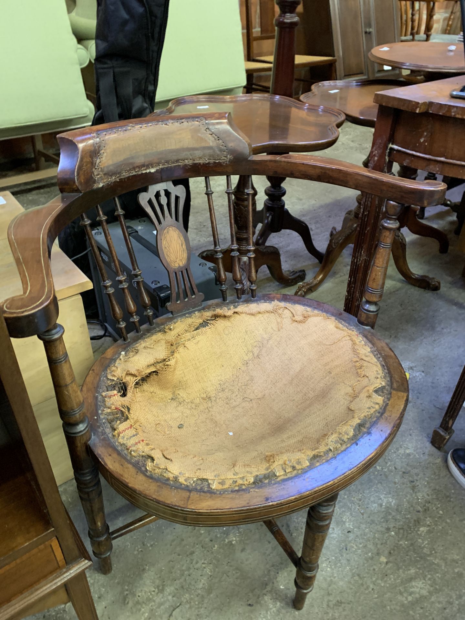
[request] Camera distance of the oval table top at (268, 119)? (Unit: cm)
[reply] The oval table top at (268, 119) sits about 159.4 cm away.
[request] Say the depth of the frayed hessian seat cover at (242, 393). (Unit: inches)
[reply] 41.4 in from the camera.
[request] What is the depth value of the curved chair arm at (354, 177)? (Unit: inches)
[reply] The curved chair arm at (354, 177) sits about 41.8 in away.
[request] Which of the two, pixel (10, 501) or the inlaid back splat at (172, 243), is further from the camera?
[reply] The inlaid back splat at (172, 243) lies farther out.
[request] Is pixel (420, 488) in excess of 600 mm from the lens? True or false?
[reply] True
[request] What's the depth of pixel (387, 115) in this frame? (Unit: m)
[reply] Estimated at 1.343 m.
